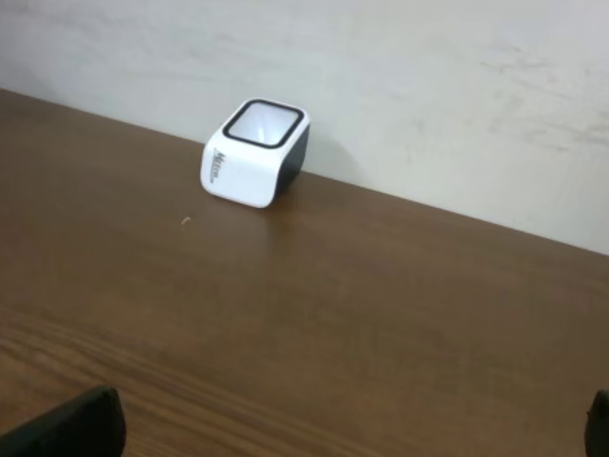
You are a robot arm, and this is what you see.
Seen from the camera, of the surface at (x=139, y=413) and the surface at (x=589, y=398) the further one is the surface at (x=589, y=398).
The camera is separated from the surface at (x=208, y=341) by 0.351 meters.
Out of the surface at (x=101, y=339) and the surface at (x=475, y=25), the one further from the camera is the surface at (x=475, y=25).
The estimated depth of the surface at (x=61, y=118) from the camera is 0.698 meters.
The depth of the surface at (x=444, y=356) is 0.367 meters.
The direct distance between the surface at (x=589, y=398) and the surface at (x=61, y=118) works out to 0.714 meters.
